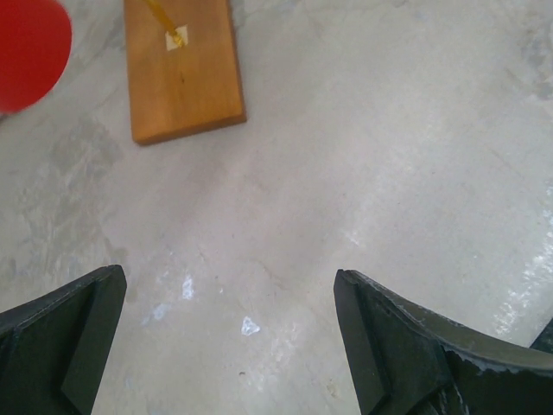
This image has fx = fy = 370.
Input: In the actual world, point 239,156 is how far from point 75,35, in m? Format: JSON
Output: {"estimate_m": 0.275}
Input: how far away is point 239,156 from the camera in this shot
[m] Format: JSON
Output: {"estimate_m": 0.370}
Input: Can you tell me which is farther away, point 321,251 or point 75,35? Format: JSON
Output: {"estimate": "point 75,35"}
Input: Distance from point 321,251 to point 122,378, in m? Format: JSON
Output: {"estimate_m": 0.229}
